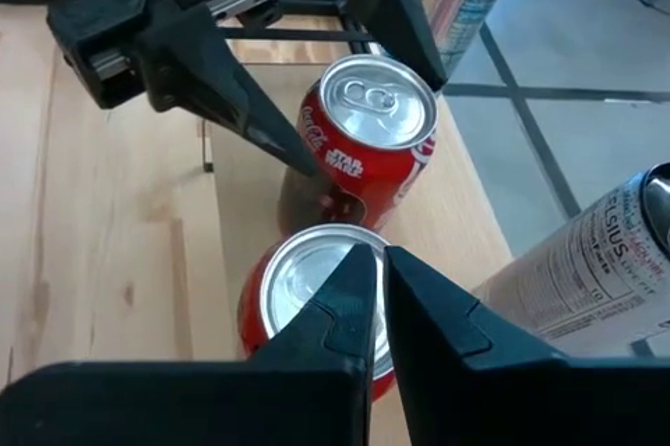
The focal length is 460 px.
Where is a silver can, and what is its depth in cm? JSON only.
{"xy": [662, 259], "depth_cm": 14.8}
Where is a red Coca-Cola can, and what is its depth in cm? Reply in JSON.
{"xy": [367, 117], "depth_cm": 19.7}
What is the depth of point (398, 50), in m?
0.22
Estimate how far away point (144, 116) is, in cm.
48.8
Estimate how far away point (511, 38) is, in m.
2.21
